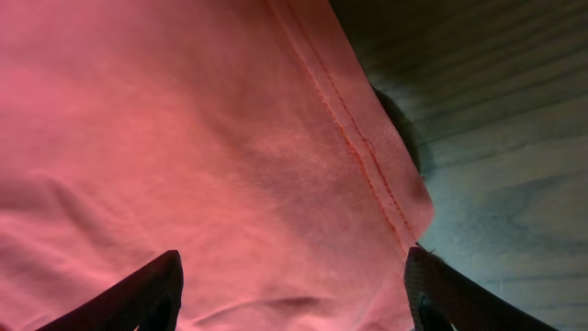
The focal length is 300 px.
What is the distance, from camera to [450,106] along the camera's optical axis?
113mm

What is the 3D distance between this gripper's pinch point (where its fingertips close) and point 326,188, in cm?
4.8

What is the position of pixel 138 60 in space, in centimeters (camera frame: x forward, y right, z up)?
(12.4, -6.4, 4.4)

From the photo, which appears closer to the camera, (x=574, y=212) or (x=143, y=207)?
(x=574, y=212)

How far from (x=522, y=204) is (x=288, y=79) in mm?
112

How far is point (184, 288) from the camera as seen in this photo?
0.601ft

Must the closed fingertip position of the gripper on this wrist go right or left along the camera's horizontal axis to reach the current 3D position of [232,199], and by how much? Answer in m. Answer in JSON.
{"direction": "left", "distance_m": 0.029}

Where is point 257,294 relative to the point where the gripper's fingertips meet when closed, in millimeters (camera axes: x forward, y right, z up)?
(75, -19, -39)

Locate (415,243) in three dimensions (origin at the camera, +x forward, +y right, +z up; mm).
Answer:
(131, 55, -35)

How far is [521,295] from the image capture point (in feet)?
0.48

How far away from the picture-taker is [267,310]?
0.17m

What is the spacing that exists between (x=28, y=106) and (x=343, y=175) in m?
0.16

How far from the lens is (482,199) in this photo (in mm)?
127

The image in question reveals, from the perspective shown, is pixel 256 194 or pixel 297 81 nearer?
pixel 297 81

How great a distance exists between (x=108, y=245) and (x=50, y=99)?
0.291 ft

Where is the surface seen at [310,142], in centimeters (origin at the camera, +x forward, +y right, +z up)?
(12.7, 0.8, 0.9)

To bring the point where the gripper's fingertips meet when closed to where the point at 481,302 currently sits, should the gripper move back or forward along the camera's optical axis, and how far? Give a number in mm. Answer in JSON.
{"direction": "back", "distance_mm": 33}

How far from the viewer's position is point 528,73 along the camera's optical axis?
0.10 metres

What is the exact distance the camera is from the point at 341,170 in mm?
128

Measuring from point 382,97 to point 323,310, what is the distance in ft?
0.37

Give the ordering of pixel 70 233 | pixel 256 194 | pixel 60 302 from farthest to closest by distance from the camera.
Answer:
1. pixel 60 302
2. pixel 70 233
3. pixel 256 194

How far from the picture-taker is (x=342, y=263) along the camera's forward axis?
0.14 m

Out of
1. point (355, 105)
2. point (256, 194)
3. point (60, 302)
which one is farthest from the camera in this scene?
point (60, 302)

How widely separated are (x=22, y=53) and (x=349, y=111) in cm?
14.9

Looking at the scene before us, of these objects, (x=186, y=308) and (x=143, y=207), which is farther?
(x=186, y=308)

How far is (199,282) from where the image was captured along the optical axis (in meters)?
0.18

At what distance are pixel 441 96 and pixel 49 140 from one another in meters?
0.19
